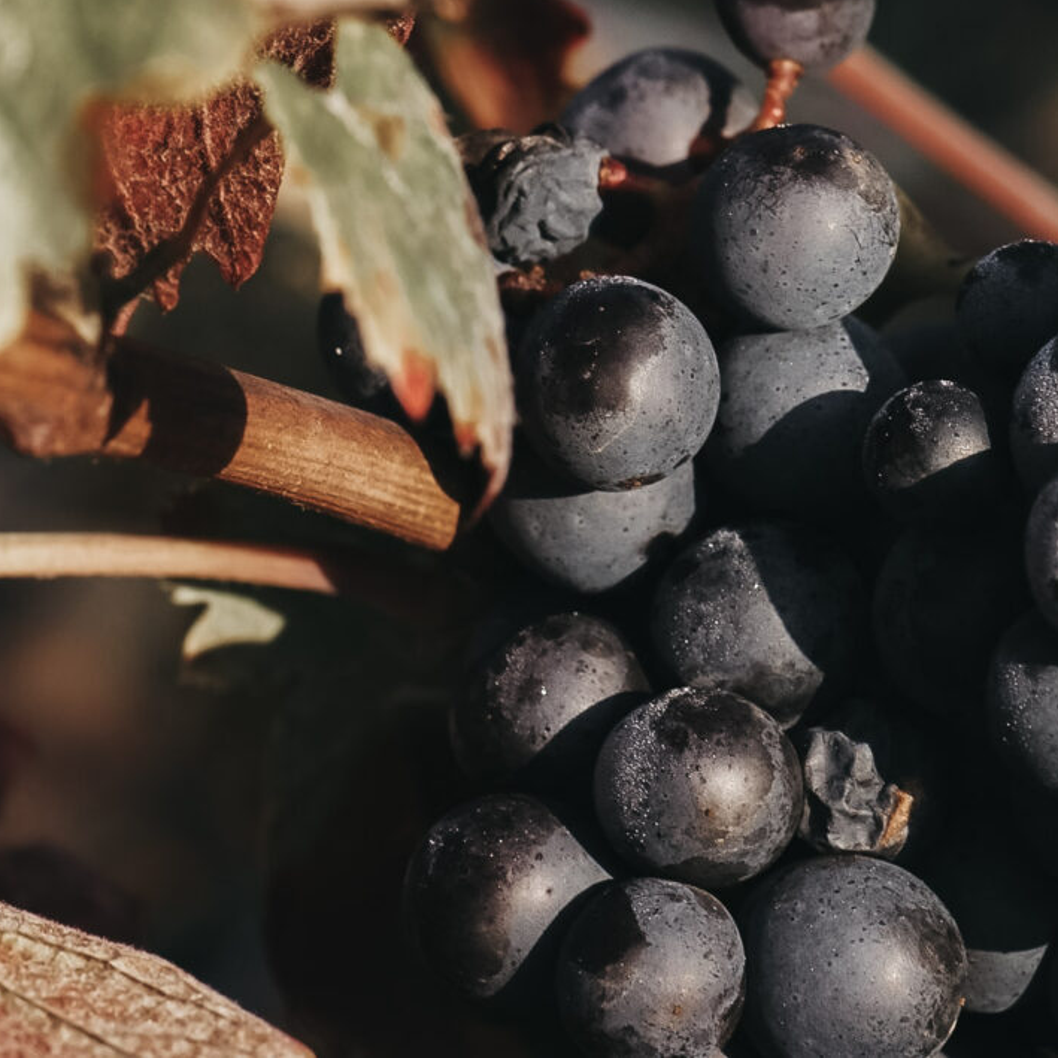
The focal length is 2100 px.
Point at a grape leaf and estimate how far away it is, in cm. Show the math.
Location: (399, 233)
Opposite edges: (339, 30), (497, 482)
Size in pixels = √((497 − 339)² + (482 − 30)²) = 479 px
Real size ≈ 2.9 cm
Distance from the camera = focal length × real size / size in pixels = 2100 × 2.9 / 479 = 12.7 cm
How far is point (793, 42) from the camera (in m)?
0.167
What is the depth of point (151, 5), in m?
0.114
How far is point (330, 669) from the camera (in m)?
0.186
